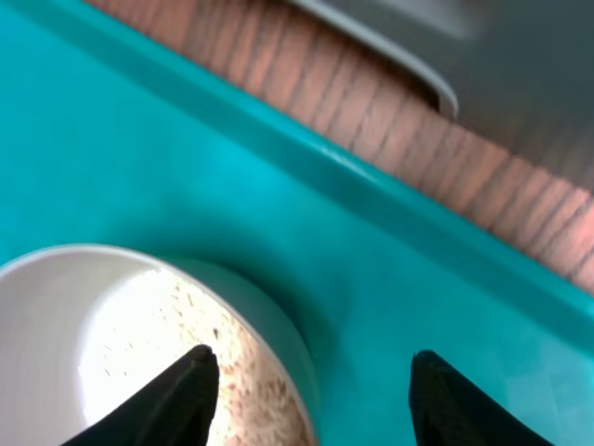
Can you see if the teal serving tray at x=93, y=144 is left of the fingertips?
yes
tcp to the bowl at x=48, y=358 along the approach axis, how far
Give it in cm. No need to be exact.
3 centimetres
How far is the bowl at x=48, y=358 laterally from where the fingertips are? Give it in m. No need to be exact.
left by 0.09 metres
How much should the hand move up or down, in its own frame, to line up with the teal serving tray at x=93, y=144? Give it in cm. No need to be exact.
up by 3 centimetres
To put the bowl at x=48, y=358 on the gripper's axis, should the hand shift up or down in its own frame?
down
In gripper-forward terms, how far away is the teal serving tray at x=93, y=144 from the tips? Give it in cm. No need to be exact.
8 centimetres
